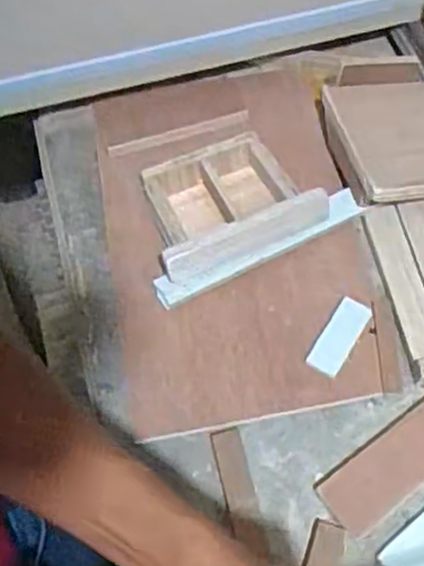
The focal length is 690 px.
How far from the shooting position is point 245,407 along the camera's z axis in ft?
2.036

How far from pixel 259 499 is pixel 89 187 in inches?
15.08

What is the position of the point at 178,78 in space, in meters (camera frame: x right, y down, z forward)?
(-0.037, -0.230, 0.780)

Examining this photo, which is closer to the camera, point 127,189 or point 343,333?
point 343,333

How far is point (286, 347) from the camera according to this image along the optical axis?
0.641 m

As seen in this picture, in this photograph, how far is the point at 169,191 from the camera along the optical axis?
2.313 ft

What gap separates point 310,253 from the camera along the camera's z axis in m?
0.677

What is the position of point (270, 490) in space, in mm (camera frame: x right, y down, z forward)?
(51, 177, 584)

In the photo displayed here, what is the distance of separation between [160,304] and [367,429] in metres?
0.228

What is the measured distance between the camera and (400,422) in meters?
0.602

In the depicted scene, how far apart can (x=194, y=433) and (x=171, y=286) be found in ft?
0.453

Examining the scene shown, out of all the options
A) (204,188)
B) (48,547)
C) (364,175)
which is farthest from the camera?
(204,188)

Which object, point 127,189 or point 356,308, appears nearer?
point 356,308

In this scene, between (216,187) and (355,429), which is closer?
(355,429)

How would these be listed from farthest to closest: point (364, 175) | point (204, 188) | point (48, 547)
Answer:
point (204, 188), point (364, 175), point (48, 547)

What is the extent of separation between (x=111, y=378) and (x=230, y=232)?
17.5 centimetres

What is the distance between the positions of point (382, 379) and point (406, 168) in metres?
0.204

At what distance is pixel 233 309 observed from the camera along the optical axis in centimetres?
66.3

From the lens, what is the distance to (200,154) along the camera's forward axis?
2.333ft

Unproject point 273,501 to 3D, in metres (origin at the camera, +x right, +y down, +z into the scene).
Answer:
(0.053, 0.185, 0.578)

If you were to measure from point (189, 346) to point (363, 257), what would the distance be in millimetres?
193

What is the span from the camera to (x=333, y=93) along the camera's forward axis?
0.752 metres

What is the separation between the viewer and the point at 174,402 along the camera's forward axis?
62.6cm
